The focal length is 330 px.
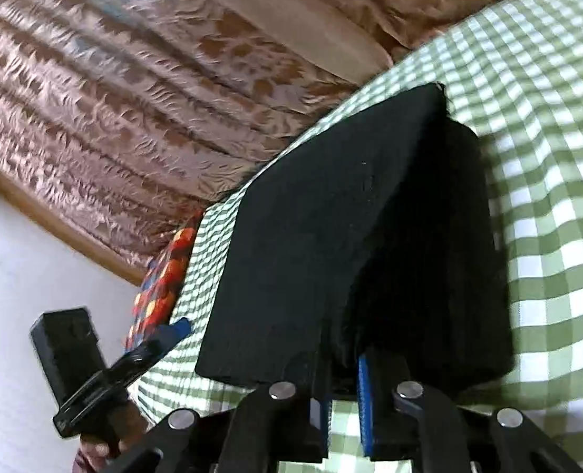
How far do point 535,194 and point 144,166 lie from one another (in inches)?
31.39

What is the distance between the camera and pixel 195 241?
2.805 feet

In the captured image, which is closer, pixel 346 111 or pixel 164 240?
pixel 346 111

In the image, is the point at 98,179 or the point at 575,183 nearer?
the point at 575,183

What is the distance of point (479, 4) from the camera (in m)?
0.324

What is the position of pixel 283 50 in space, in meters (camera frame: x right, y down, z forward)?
(-0.023, -0.303, 0.467)

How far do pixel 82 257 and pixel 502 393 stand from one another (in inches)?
86.09

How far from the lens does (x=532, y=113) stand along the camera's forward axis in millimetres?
188

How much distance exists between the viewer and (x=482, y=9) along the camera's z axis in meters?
0.334

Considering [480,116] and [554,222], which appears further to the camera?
[480,116]

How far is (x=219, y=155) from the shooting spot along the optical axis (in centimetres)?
69.9

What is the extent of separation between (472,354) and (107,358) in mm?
2059

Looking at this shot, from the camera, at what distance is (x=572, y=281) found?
116mm

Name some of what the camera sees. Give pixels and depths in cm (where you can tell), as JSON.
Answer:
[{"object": "multicoloured fabric", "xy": [161, 281], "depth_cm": 80.0}, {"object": "pants", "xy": [341, 233]}]

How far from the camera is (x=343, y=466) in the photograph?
0.164 meters

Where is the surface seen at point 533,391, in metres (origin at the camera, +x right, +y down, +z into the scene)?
(0.108, 0.071, 0.104)

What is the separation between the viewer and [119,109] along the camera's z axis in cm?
60.2

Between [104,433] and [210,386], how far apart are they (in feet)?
0.557
